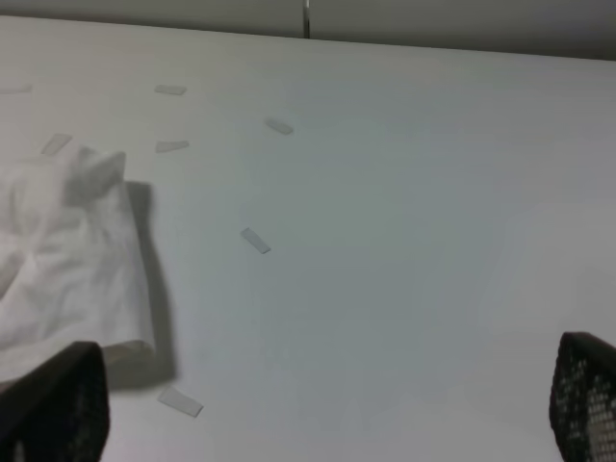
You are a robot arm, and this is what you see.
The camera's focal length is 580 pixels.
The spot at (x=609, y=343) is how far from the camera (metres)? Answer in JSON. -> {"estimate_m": 0.398}
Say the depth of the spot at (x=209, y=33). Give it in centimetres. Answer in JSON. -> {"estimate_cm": 67.9}
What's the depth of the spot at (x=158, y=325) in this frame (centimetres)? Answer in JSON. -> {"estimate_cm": 41.5}
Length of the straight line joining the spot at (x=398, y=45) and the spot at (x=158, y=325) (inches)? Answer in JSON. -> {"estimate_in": 16.6}
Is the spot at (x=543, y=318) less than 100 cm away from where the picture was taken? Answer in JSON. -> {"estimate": true}
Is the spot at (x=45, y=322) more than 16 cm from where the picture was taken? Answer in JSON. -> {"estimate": true}
